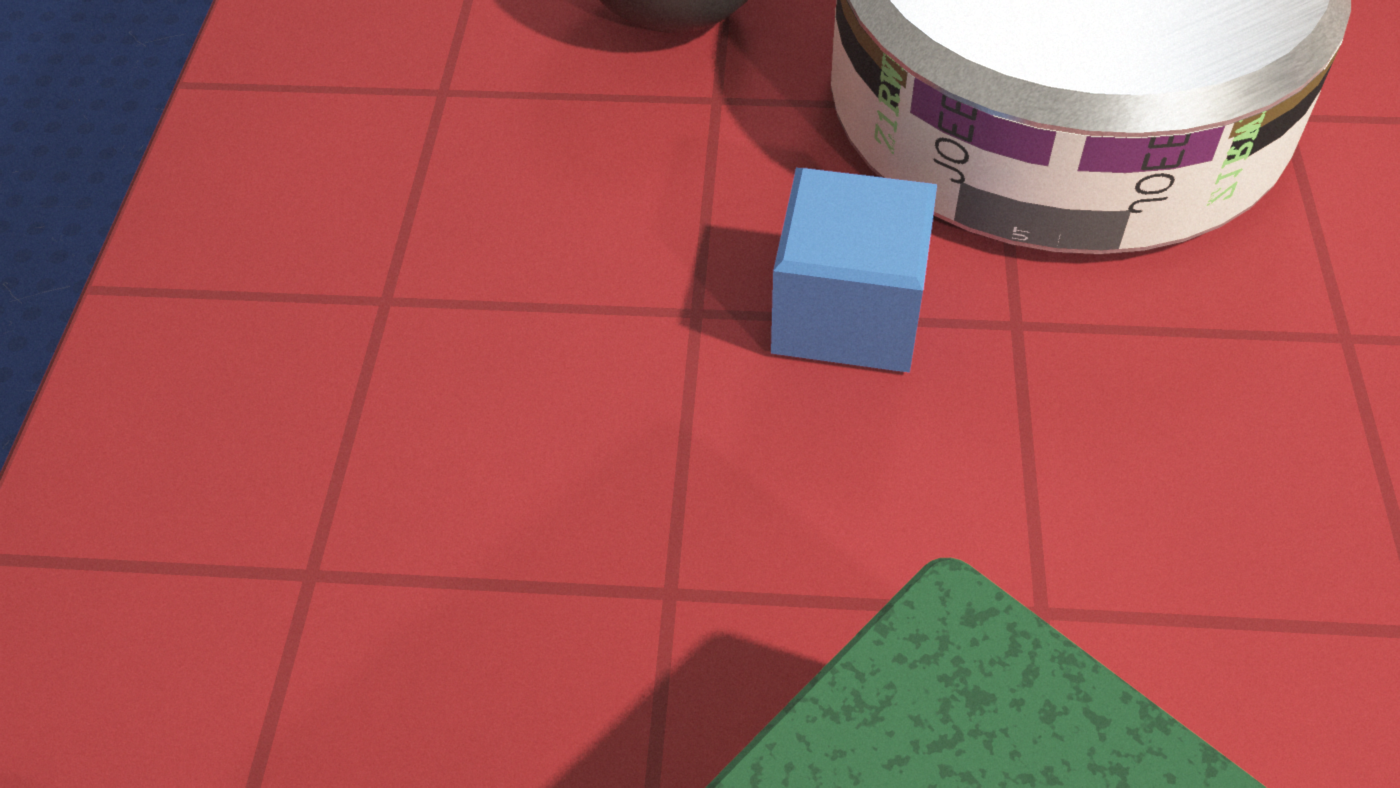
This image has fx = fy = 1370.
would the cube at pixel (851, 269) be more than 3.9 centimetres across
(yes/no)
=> No.
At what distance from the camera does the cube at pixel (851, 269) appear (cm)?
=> 20.3 centimetres.
